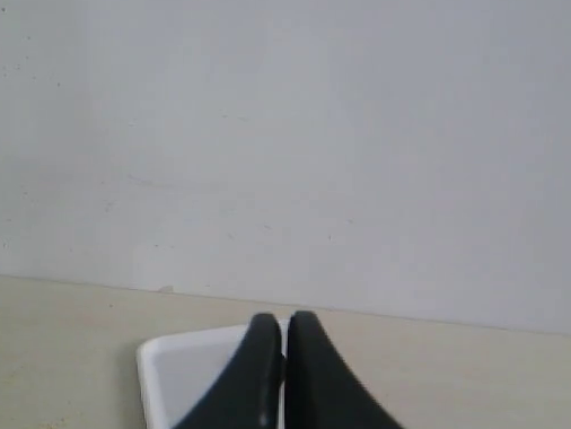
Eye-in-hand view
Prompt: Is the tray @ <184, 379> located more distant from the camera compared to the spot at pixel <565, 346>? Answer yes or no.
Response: No

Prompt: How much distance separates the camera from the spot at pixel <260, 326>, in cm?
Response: 10.7 cm

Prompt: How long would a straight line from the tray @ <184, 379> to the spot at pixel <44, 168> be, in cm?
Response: 32.6 cm

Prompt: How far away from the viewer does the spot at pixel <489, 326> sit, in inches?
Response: 27.9 in

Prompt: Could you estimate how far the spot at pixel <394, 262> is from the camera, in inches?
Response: 27.1 in

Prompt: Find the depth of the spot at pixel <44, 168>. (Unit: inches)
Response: 27.6 in

